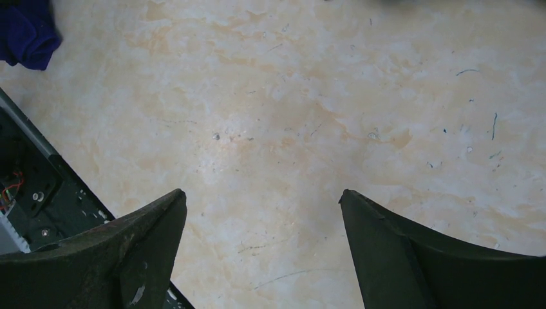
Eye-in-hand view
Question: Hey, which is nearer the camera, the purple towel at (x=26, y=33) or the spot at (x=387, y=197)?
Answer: The spot at (x=387, y=197) sits closer.

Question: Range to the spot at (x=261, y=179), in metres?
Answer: 0.301 m from the camera.

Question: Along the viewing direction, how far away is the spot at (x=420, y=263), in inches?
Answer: Depth: 2.9 in.

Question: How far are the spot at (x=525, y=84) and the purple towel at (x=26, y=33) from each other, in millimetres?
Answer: ~610 mm

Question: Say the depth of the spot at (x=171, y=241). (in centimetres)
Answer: Its depth is about 12.5 cm.

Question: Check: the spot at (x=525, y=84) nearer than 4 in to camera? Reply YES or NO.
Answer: NO

